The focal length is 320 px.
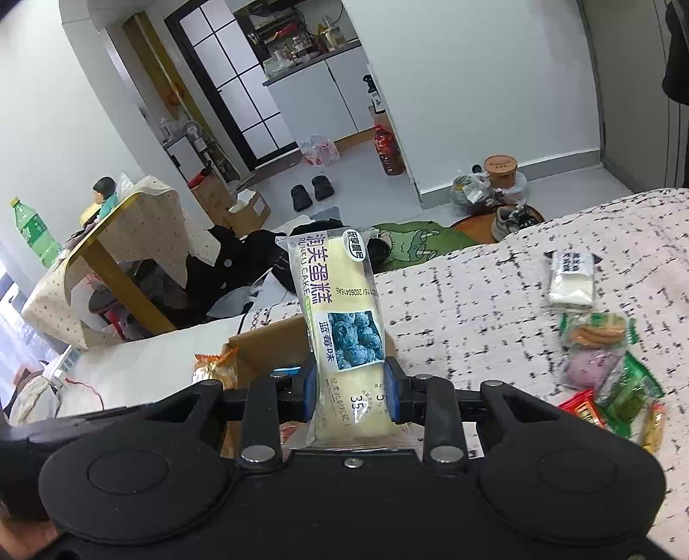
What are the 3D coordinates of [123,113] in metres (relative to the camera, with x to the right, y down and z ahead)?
(-1.148, -0.853, 1.131)

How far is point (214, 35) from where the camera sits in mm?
2074

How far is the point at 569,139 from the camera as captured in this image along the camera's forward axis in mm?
1074

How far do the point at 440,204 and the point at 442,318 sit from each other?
1099mm

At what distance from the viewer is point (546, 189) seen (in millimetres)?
1141

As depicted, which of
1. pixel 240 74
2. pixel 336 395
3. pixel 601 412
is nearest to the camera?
pixel 336 395

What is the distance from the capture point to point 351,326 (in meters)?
0.14

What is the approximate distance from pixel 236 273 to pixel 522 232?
1258mm

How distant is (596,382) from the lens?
0.20 meters

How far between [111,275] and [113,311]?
56.3 centimetres

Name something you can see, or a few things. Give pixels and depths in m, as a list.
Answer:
- green rug (421,238): 1.223 m
- patterned cloth (495,301): 0.336 m
- box (262,344): 0.321 m
- black slippers (301,198): 1.823 m

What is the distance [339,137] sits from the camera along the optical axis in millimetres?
2330

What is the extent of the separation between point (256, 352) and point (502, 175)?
3.649 ft

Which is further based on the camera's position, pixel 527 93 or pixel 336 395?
pixel 527 93

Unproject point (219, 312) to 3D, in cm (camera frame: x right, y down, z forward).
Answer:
(-56.2, 11.7, 127.0)

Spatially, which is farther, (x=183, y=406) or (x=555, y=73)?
(x=555, y=73)

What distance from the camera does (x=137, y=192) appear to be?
2.064 feet

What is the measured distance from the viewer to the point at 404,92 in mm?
1076
